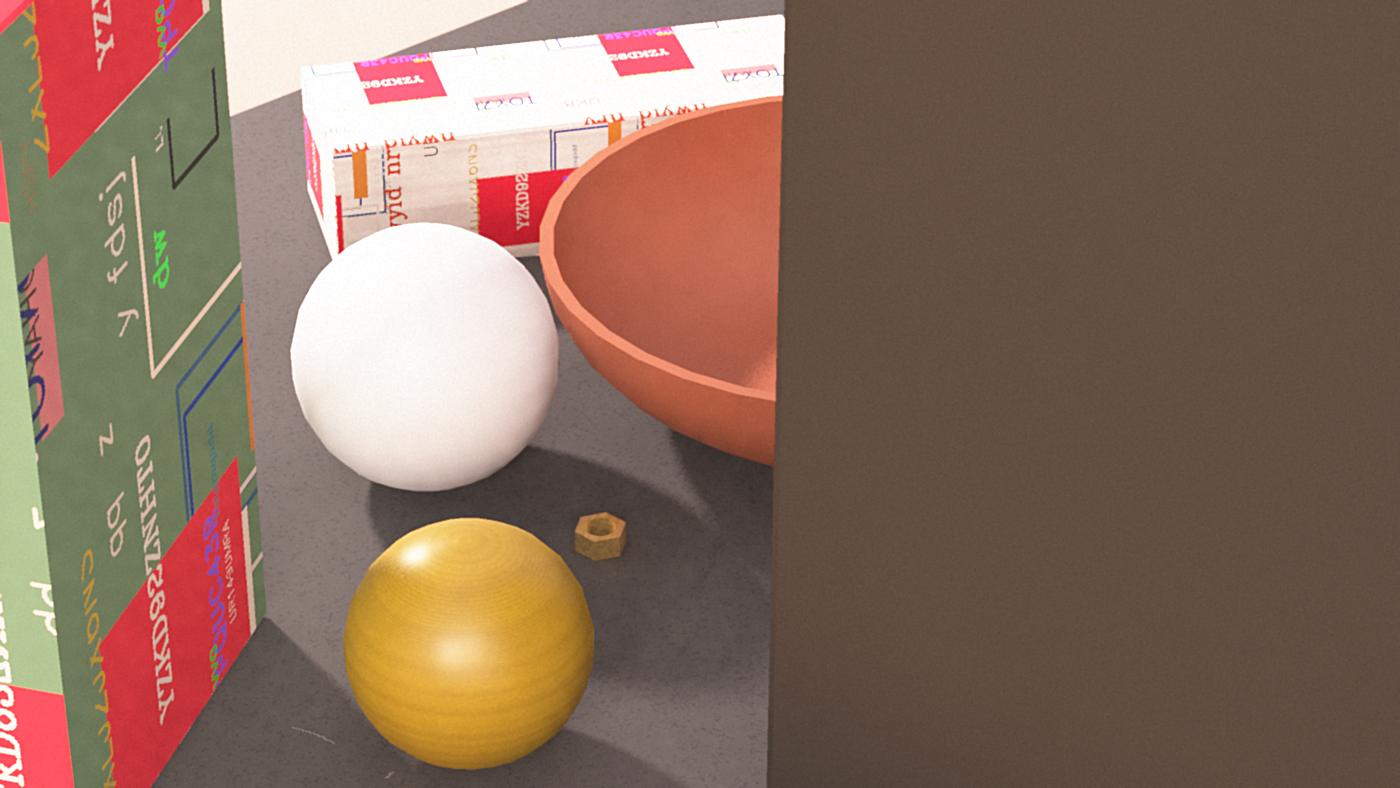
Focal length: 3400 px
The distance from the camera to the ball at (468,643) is 24 inches.
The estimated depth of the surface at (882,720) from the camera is 20 inches.
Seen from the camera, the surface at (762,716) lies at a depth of 26 inches.
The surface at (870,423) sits 20 inches from the camera.
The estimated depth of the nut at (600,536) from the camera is 28 inches.
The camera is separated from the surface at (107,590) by 24 inches.
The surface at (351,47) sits 63 inches from the camera.
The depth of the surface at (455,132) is 31 inches.
